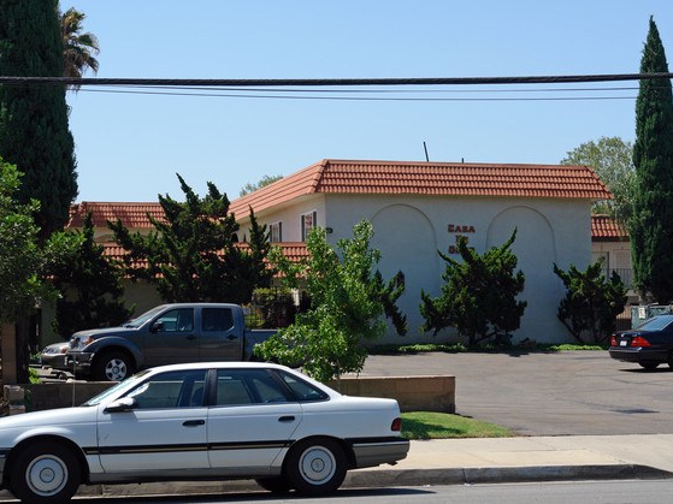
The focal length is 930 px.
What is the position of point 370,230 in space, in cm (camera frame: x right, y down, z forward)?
(60, -39, 1652)

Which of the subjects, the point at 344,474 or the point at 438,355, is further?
the point at 438,355

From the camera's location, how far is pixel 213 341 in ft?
62.0

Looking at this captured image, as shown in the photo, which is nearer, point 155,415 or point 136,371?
point 155,415

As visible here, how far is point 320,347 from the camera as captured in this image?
15.6 m

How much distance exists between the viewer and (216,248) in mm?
27176

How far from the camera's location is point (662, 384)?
2227 cm

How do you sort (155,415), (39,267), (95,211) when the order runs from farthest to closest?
(95,211)
(39,267)
(155,415)

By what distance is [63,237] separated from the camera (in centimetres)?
1643

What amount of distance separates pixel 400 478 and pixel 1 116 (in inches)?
479

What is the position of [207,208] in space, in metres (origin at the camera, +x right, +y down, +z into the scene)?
(-3.73, -1.25, 26.90)

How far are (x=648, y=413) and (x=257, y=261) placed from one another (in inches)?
498

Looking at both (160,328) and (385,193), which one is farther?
(385,193)

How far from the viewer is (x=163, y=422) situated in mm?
10387

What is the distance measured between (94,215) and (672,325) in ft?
98.7

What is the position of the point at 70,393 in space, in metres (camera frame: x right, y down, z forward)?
(-4.80, 2.56, 16.82)

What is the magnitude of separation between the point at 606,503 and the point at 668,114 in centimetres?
2902

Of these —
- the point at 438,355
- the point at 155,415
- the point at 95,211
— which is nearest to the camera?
the point at 155,415

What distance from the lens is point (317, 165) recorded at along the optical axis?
34.2m

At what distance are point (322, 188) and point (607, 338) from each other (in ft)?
39.4

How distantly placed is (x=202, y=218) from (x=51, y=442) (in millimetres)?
17241

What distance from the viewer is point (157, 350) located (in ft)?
61.3

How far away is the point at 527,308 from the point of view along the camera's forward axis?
115ft
